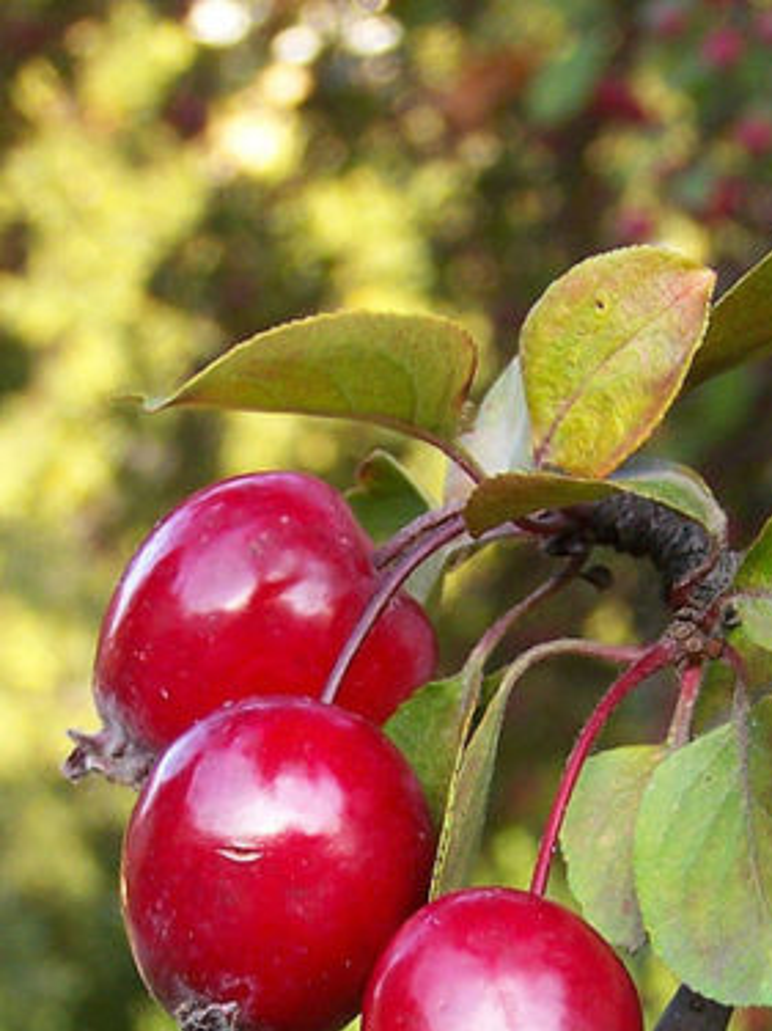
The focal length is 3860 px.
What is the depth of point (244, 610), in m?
0.32
